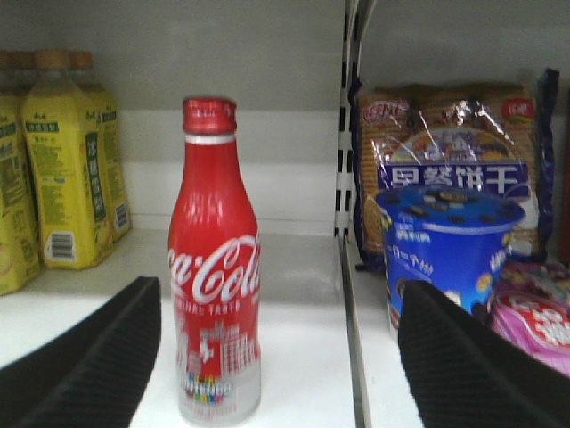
jaw tip to the coke at (215, 238) distance (mm): 112
fingers to the cap at (208, 115) forward along the tool axis (mm): 119
offset from gripper axis to the cap at (208, 115) (mm): 37 left, then 31 up
